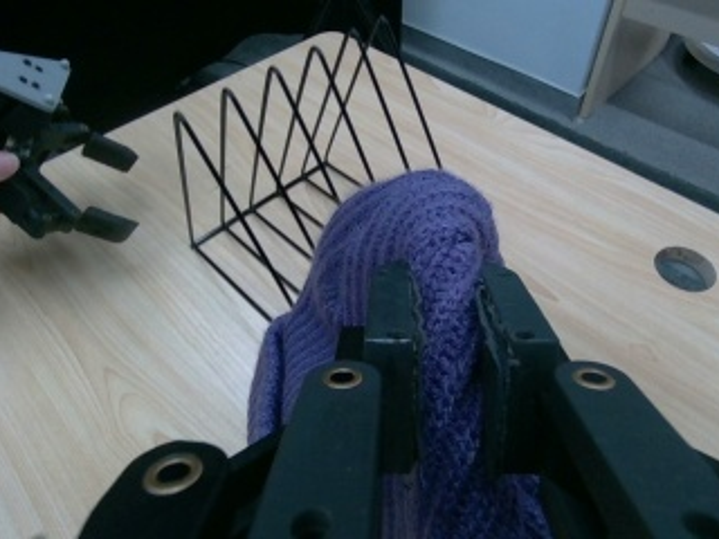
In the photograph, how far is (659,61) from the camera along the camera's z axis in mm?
1654

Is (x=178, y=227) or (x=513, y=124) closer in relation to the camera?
(x=178, y=227)

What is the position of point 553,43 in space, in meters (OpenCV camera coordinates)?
(0.578, -0.672, 1.400)

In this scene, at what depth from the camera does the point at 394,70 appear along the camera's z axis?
0.614 metres

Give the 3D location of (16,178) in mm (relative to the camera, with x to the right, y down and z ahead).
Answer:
(-242, -65, 365)

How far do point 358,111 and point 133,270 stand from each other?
29.5 centimetres

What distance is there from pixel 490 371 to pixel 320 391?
32 mm

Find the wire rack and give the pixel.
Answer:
(284, 169)

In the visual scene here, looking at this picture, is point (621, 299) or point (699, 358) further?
point (621, 299)

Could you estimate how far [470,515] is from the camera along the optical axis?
0.280 ft

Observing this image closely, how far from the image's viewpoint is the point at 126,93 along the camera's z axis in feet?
5.025

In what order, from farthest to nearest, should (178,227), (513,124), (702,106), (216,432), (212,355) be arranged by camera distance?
(702,106), (513,124), (178,227), (212,355), (216,432)

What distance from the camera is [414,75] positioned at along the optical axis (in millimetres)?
604

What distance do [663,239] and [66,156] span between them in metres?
0.604

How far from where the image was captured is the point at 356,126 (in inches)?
21.42

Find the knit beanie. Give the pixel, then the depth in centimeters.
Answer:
[419, 252], 11.8 centimeters

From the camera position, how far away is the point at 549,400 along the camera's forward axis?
69 mm

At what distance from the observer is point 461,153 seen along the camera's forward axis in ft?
1.650

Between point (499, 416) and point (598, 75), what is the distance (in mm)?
1564
